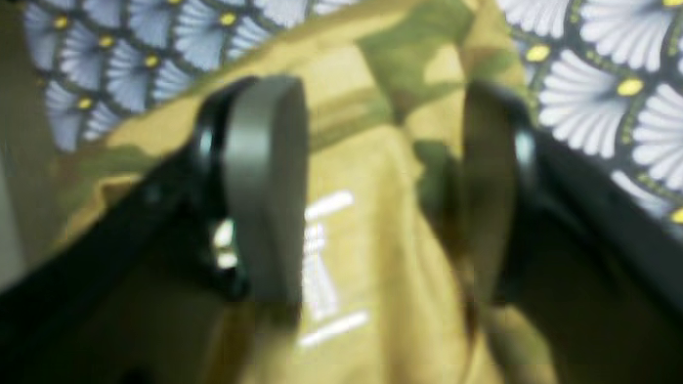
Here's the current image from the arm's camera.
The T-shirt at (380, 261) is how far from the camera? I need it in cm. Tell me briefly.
The T-shirt at (380, 261) is at a depth of 12 centimetres.

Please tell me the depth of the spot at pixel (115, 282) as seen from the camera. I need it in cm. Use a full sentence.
The range from the camera to the spot at pixel (115, 282) is 7 centimetres.

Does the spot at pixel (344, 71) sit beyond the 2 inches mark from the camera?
Yes

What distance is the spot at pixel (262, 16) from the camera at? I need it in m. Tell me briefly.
The spot at pixel (262, 16) sits 0.20 metres from the camera.

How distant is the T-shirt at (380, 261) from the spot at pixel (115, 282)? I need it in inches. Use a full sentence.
The T-shirt at (380, 261) lies at a distance from the spot at pixel (115, 282) of about 2 inches.

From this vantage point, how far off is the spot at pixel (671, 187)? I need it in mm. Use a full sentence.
The spot at pixel (671, 187) has a depth from the camera of 143 millimetres.

